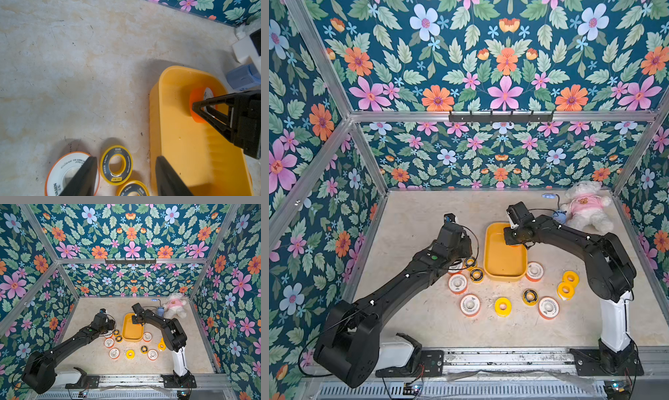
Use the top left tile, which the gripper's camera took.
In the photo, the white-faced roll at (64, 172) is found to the left of the gripper.
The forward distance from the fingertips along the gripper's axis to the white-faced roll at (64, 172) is 2.0 in.
